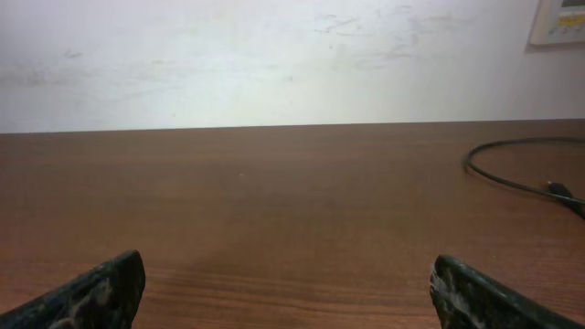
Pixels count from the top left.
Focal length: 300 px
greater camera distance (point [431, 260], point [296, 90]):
Point [296, 90].
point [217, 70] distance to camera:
600 millimeters.
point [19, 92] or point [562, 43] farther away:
Point [19, 92].
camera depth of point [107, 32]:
589 millimeters.
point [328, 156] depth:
512 millimeters.
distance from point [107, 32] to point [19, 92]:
295 millimeters.
